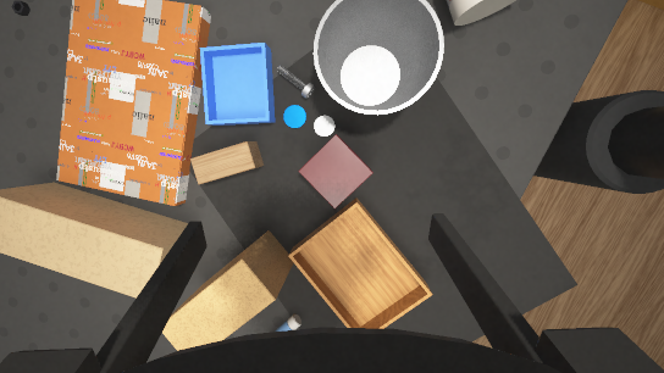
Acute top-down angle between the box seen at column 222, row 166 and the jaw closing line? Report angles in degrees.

15

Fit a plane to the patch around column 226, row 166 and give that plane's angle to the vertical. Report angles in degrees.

90

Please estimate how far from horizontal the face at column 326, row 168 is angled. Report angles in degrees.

0

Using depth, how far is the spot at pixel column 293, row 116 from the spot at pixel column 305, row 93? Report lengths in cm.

2.8

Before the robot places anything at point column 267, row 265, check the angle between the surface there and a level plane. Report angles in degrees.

90

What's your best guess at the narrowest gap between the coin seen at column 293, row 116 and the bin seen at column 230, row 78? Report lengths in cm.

0.9

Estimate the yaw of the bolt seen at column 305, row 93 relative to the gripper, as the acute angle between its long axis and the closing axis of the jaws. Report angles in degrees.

39

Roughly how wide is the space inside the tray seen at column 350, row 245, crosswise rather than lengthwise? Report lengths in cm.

8.1

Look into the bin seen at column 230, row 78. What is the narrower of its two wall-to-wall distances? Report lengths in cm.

5.8

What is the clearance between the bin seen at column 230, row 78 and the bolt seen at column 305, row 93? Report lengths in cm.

0.7

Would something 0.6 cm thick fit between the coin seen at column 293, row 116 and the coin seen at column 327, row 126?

Yep

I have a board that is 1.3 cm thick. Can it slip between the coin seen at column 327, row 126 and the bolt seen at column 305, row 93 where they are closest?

Yep

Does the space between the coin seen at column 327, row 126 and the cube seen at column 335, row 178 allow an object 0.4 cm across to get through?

Yep

